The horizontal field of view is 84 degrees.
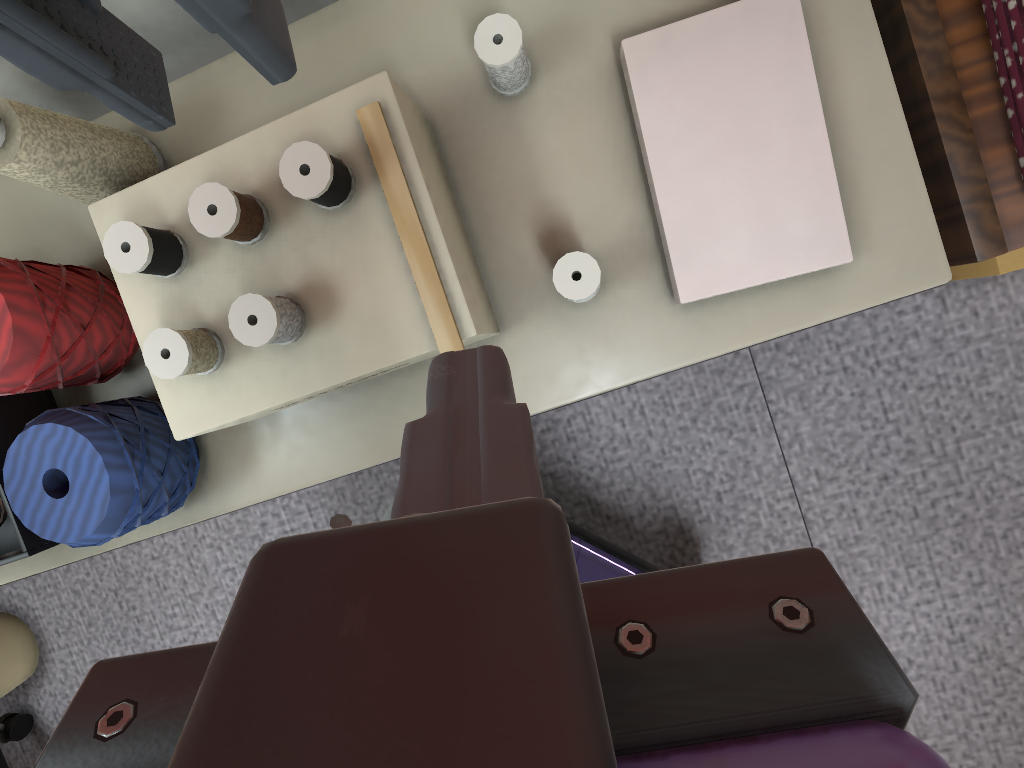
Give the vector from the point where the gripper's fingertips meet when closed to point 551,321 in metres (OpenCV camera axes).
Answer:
(0.036, -0.044, 0.221)

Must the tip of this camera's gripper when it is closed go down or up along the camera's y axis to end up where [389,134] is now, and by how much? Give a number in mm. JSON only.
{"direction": "up", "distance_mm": 135}

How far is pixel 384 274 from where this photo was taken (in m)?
0.315

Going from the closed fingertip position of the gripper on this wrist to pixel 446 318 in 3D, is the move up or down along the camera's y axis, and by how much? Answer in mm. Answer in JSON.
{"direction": "up", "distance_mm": 37}

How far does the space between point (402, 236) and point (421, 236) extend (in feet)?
0.035

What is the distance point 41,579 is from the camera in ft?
4.120

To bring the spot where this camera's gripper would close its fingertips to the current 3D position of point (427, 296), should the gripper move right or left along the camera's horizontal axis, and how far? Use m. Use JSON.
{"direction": "left", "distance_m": 0.036}

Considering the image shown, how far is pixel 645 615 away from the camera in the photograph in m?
0.067

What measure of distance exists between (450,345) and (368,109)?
0.434ft

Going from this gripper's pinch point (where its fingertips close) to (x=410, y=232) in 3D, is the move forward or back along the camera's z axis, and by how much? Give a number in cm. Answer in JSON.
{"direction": "forward", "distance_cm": 14.8}

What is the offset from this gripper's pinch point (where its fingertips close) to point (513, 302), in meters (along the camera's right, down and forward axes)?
(0.011, -0.057, 0.223)

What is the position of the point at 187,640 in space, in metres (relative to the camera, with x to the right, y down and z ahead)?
(-0.692, 0.547, 1.215)

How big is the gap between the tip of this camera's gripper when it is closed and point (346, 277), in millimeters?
191

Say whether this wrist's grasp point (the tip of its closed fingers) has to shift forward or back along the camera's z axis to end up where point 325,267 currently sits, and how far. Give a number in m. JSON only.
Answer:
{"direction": "forward", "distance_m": 0.162}

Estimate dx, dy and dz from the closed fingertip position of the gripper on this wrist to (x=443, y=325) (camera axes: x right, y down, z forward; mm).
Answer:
(-27, -34, 151)

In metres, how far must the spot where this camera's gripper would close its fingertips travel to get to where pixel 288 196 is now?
0.225

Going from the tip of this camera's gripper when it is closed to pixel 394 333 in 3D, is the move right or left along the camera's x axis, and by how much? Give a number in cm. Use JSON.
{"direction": "left", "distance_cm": 5.6}

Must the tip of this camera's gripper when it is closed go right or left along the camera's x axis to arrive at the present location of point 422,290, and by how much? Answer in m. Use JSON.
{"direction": "left", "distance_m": 0.038}

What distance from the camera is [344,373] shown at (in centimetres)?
32.5
